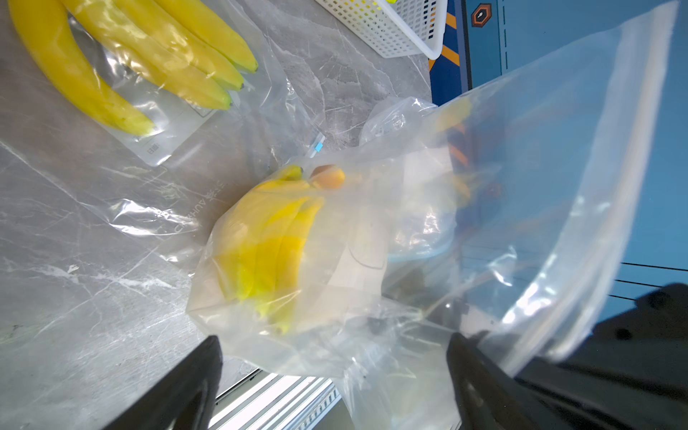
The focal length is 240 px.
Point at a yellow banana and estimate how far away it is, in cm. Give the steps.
Location: (163, 23)
Endpoints: (171, 51), (188, 31)
Size in the image = √((188 − 171)² + (51 − 31)²) = 26 px
True size ≈ 2.8 cm
Depth = focal length × true size / size in the image = 240 × 2.8 / 26 = 25.8 cm
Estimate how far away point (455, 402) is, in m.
0.095
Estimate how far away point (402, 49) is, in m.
0.443
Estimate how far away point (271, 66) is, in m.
0.343
